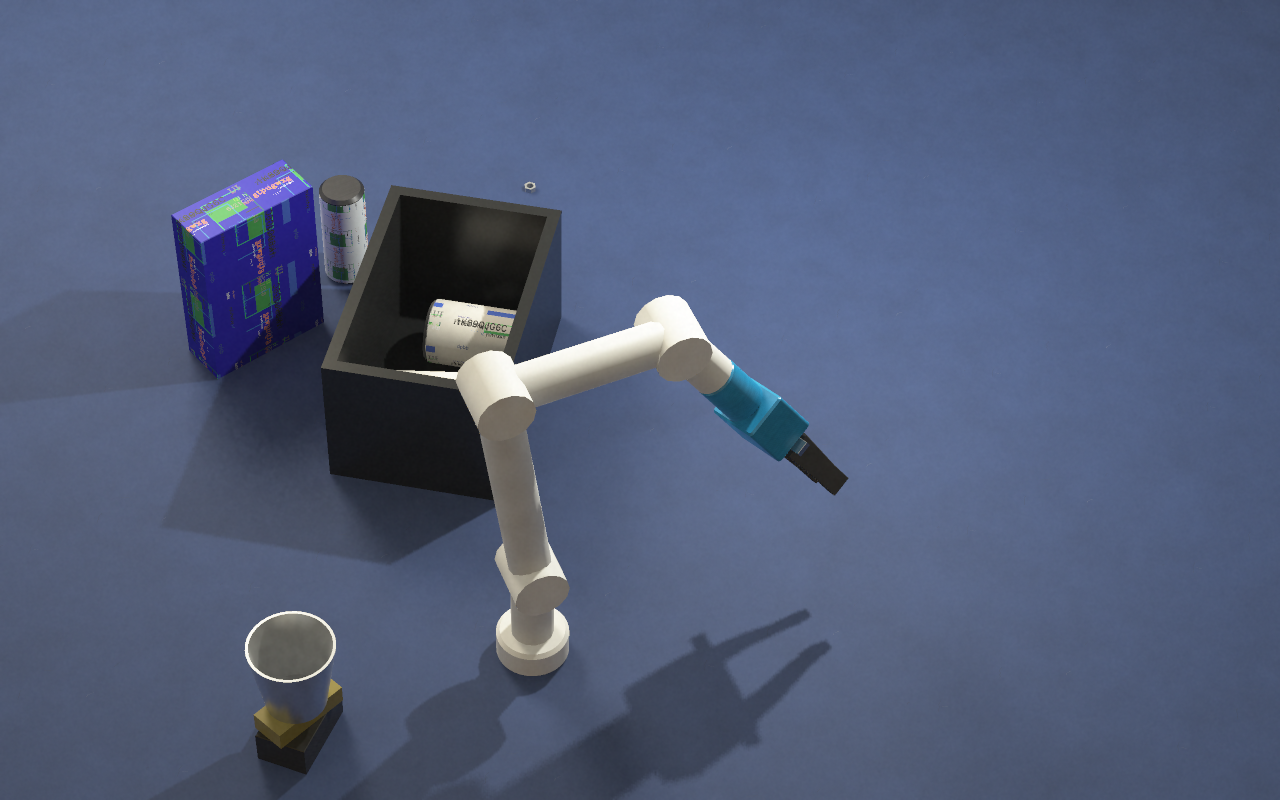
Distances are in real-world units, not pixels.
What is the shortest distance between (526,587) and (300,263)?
57.6cm

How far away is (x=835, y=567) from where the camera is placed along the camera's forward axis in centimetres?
305.1

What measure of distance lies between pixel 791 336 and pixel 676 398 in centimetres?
17.1

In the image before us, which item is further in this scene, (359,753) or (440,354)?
(440,354)

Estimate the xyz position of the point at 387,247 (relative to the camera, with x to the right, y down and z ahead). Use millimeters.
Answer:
(-287, -173, 3177)

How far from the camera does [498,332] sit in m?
3.19

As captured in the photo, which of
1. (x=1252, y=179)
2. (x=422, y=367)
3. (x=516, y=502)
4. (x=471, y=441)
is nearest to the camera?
(x=516, y=502)

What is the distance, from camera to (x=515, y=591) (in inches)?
111.88

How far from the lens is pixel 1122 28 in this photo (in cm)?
370.8

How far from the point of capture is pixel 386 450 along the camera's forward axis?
10.113 feet

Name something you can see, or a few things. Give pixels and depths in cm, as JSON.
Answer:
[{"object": "cup", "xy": [292, 664], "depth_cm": 284.4}]

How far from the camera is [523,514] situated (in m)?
2.77

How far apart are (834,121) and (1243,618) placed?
90.2 centimetres

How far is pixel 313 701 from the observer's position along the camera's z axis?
2.79 meters

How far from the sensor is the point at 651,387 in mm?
3233

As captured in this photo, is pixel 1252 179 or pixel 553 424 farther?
pixel 1252 179

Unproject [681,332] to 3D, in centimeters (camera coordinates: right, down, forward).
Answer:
(4.1, -6.6, 274.5)

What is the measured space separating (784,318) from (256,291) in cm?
62.3
